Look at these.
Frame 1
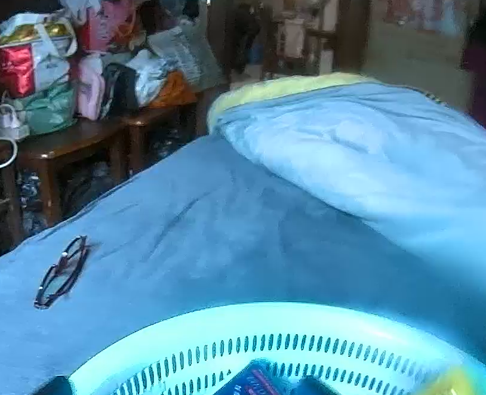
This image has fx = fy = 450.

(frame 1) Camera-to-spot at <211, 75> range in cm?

213.9 cm

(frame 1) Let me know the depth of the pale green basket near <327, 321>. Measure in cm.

36.3 cm

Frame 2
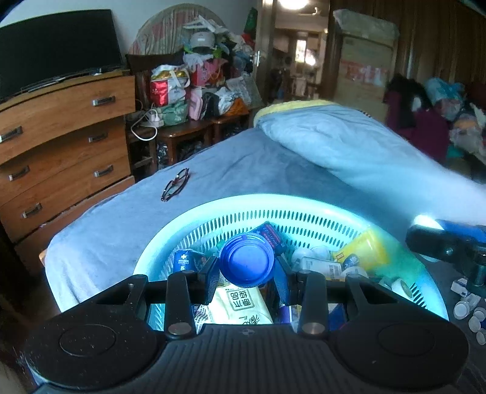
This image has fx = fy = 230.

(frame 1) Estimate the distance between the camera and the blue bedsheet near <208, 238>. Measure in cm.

67.4 cm

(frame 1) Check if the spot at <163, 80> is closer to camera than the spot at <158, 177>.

no

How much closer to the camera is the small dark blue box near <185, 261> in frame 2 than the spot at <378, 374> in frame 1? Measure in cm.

11.2 cm

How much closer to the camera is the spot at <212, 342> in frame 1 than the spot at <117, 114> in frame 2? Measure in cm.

55.1 cm

